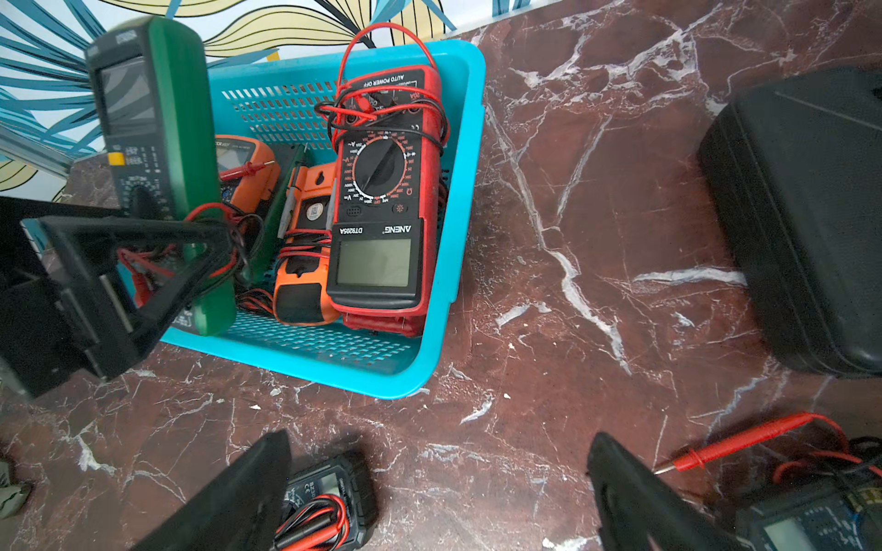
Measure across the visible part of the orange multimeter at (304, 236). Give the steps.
Real size ≈ 16.7 cm
Edge pixels: (302, 167), (307, 325)
Size in pixels = √((307 - 302)² + (325 - 167)²) = 158 px
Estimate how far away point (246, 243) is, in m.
0.32
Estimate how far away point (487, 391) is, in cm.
27.6
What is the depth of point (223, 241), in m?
0.21
